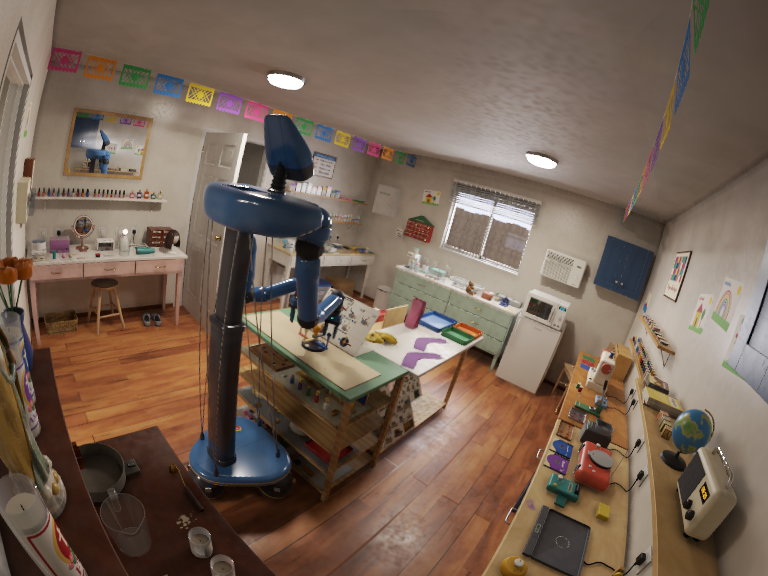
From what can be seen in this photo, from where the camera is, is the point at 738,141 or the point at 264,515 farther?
the point at 264,515

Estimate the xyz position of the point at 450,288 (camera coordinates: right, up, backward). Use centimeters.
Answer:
(83.6, -0.6, -441.0)

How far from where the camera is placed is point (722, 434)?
705 mm

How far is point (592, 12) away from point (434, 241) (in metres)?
4.414

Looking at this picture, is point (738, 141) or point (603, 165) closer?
point (738, 141)

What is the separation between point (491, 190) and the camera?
4467 mm

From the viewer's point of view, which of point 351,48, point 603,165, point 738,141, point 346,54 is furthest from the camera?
point 603,165

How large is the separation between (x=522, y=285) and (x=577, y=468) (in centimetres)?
328.9

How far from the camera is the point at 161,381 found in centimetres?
237.0

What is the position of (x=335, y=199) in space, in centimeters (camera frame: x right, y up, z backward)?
(-69.5, 126.8, -494.8)

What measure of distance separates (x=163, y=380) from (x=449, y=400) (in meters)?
2.616

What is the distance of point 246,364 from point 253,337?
56.7cm

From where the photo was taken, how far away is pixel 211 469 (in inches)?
59.03

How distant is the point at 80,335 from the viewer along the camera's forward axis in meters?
2.440

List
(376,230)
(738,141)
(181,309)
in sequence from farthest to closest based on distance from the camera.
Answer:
1. (376,230)
2. (181,309)
3. (738,141)

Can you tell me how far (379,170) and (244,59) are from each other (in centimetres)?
376.3

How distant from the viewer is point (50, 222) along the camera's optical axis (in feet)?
7.177

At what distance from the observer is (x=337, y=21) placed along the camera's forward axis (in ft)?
3.971

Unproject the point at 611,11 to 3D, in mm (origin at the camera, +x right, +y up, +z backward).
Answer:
(624, 759, -620)

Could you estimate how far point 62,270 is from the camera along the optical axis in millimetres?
2083

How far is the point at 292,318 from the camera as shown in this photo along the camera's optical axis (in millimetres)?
1876

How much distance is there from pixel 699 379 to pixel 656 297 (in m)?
2.012

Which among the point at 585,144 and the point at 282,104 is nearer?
the point at 585,144
